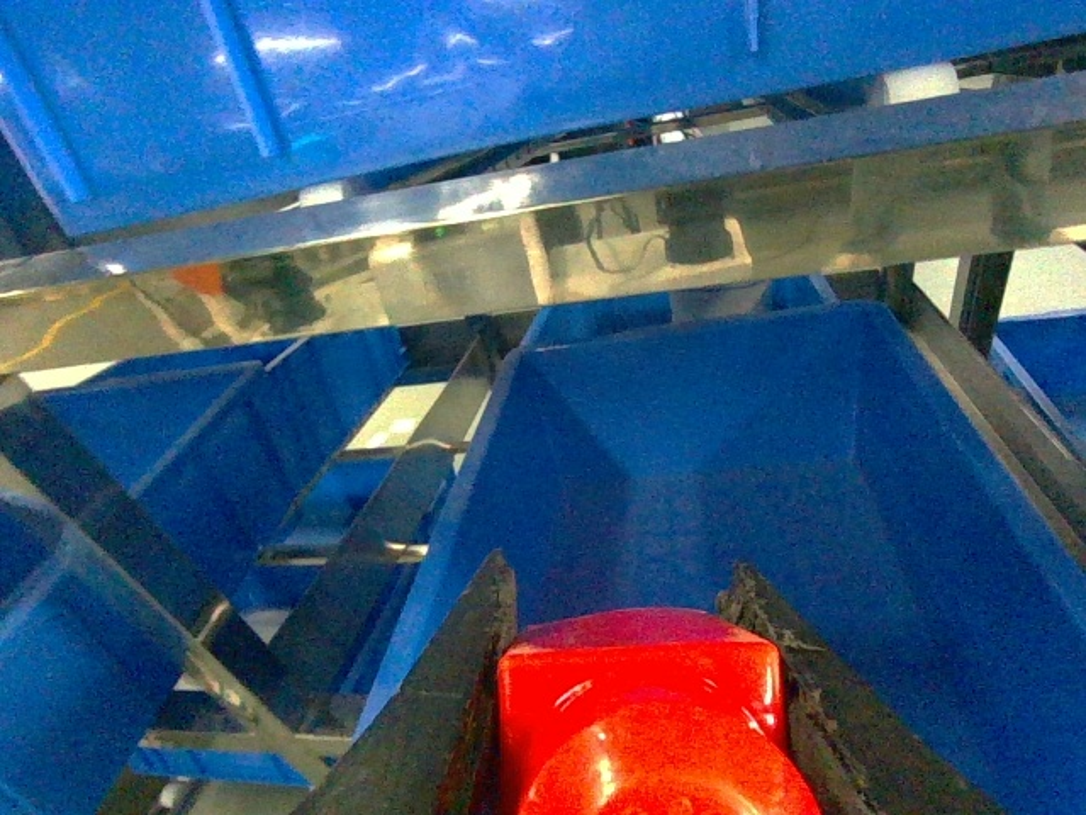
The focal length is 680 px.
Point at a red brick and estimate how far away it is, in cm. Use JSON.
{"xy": [645, 707], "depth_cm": 6.6}
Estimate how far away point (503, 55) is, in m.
0.237
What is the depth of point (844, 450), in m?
0.682
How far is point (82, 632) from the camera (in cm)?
52.5
